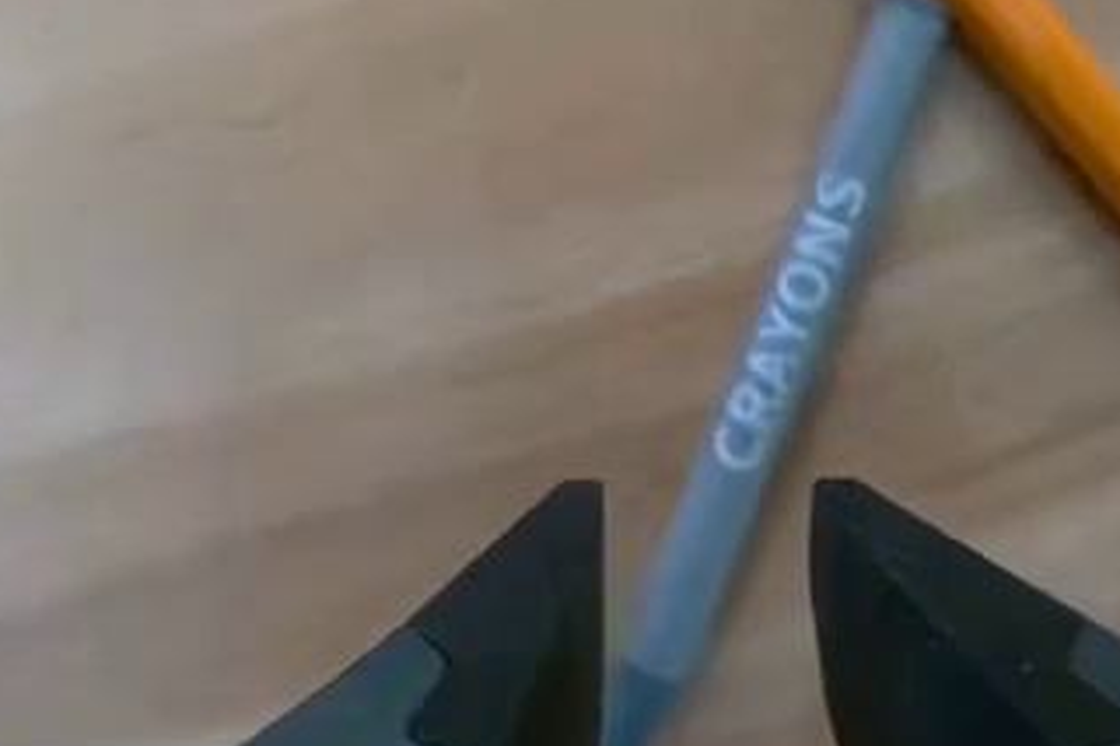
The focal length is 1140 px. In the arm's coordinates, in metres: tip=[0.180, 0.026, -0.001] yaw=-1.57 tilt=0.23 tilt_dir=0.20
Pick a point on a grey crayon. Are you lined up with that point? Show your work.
Grey crayon: at (866, 138)
Where the gripper would land: (721, 494)
Offset right in the picture ≈ 0.014 m
Offset up in the picture ≈ 0.038 m
Picture right, in the arm's axes = (cos(yaw), sin(yaw)) = (cos(-1.57), sin(-1.57)) = (0.001, -1.000)
Picture up, in the arm's axes = (-sin(yaw), cos(yaw)) = (1.000, 0.001)
Move = offset right × picture right + offset up × picture up = 0.014 × (0.001, -1.000) + 0.038 × (1.000, 0.001) = (0.038, -0.014) m
Target = tip + move = (0.180, 0.026) + (0.038, -0.014) = (0.218, 0.012) m
Length of the move = √(0.038² + (-0.014)²) = 0.040 m
Lined up (within 0.02 m)? 0.040 ≥ 0.02, so no
